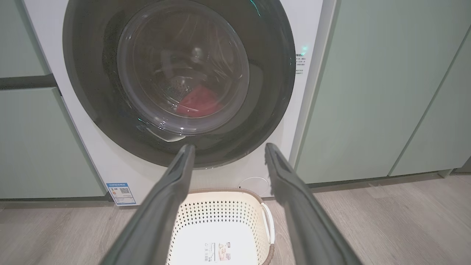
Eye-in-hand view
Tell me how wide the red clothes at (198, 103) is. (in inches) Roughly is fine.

4in

